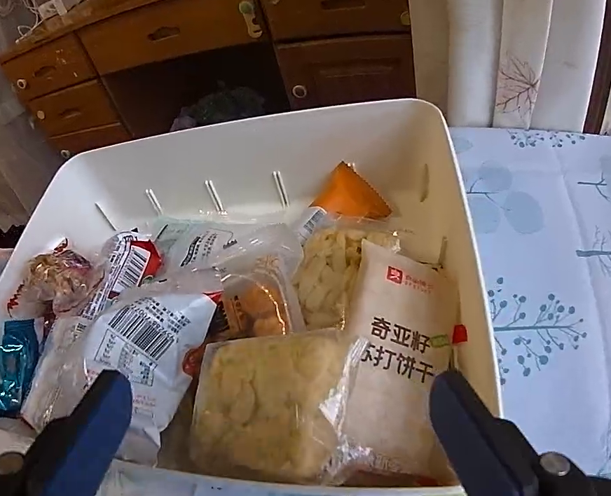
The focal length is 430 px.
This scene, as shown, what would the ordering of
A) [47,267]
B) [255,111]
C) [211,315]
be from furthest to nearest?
[255,111], [47,267], [211,315]

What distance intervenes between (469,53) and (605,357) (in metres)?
0.269

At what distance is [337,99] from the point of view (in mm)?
948

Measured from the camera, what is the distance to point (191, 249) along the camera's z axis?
30.3 centimetres

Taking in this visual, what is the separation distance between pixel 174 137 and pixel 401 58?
674 millimetres

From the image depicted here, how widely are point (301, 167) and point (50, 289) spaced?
209 millimetres

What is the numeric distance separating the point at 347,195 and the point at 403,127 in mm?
65

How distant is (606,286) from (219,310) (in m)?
0.269

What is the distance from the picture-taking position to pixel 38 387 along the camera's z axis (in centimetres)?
22.5

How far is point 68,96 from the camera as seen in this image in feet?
3.435

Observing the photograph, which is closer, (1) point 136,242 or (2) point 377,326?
(2) point 377,326

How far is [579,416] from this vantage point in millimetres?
210

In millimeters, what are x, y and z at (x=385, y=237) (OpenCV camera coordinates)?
(47, -6, 251)

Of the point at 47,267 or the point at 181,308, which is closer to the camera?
the point at 181,308

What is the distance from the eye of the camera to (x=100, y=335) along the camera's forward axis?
18.5 centimetres

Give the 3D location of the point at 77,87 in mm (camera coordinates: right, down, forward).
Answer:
(-633, -458, 1021)

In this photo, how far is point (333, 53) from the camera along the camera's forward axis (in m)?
0.857

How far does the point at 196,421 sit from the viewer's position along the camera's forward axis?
18.0 cm

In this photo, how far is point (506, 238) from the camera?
0.302 metres

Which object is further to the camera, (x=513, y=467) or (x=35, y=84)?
(x=35, y=84)

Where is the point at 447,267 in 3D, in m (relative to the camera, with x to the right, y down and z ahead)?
(0.092, 0.012, 0.266)

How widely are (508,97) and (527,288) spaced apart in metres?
0.186

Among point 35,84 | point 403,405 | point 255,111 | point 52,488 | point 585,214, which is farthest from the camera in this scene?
point 255,111
